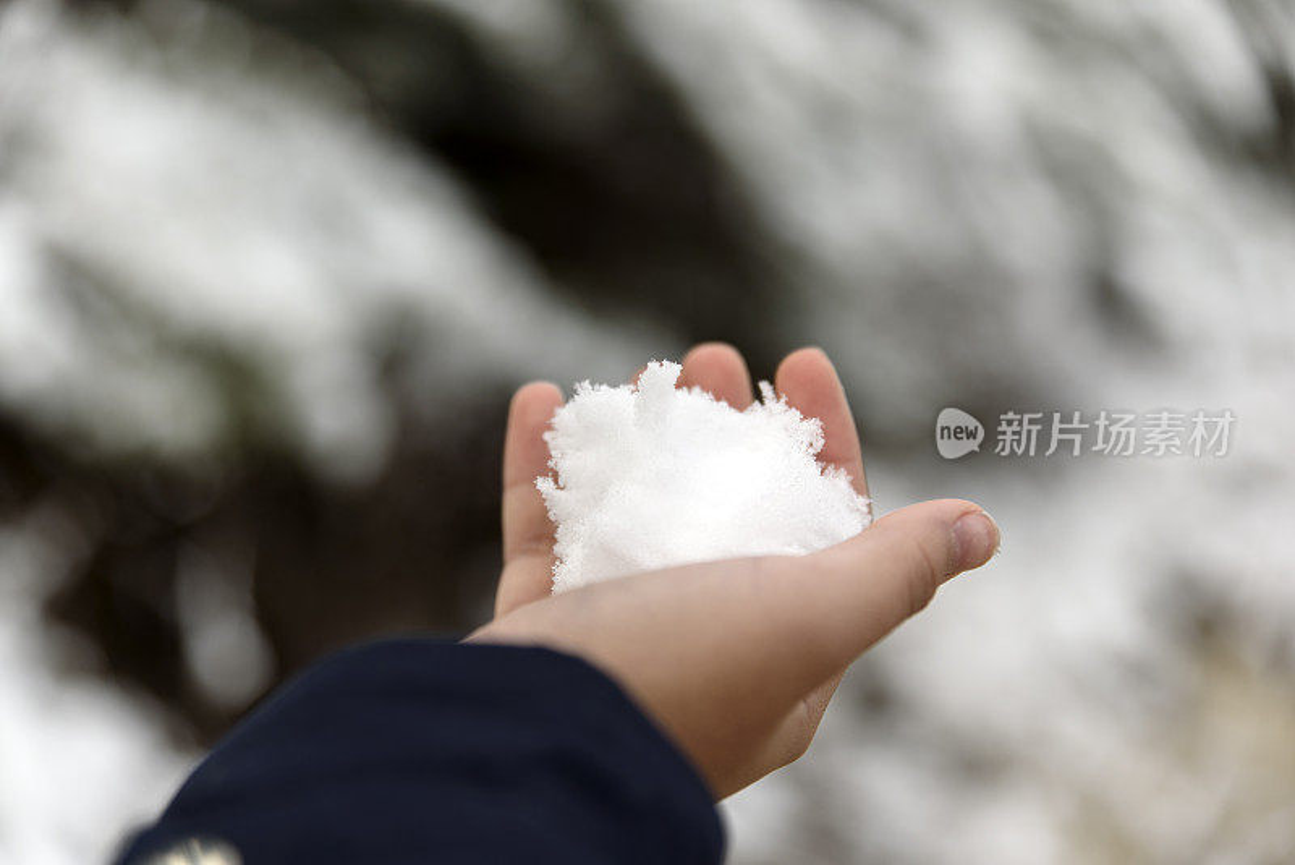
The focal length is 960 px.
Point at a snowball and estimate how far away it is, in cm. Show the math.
Location: (685, 481)
Endpoints: (539, 478), (866, 501)
Apparent size = sqrt((866 - 539)**2 + (501 - 478)**2) = 328 px
Real size ~ 8.0 cm
Distance from the camera = focal length * real size / apparent size = 960 * 8.0 / 328 = 23.4 cm
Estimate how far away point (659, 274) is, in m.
0.34
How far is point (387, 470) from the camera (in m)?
0.32
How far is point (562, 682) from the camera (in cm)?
15.0
